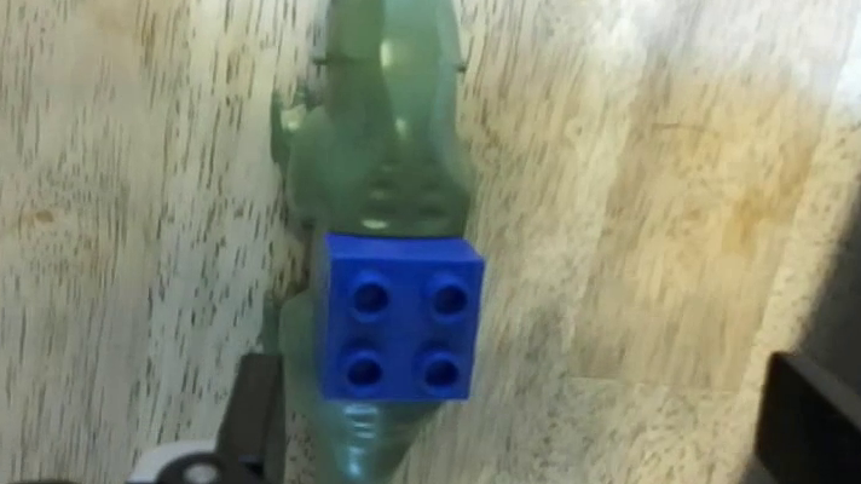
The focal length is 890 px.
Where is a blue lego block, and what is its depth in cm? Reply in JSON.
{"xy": [403, 317], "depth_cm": 19.7}
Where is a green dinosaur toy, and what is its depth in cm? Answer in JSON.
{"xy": [394, 76], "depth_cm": 19.4}
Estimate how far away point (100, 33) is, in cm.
22.1
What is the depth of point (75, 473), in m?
0.258
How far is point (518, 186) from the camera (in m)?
0.259
